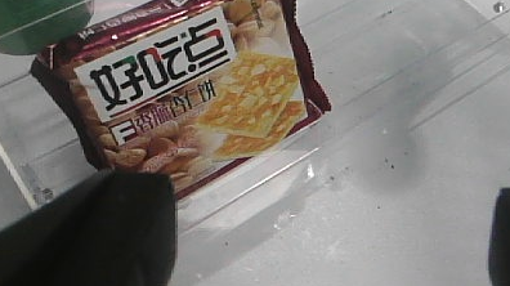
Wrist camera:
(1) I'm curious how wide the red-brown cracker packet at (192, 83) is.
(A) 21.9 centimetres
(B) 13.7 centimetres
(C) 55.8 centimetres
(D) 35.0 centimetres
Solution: (B)
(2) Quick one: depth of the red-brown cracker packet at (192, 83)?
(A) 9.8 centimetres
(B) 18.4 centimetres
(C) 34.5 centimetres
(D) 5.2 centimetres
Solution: (C)
